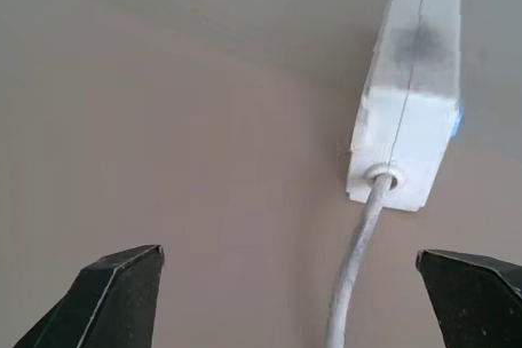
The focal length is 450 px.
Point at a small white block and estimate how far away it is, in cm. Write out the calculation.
Pixel: (409, 104)
Edges: (370, 63), (458, 85)
Size in pixels = √((458 - 370)² + (85 - 63)²) = 91 px
Physical size ≈ 3.4 cm
Distance from the camera = focal length × physical size / size in pixels = 450 × 3.4 / 91 = 16.8 cm
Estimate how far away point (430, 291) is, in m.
0.100
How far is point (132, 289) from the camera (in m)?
0.082
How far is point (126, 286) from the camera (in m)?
0.079
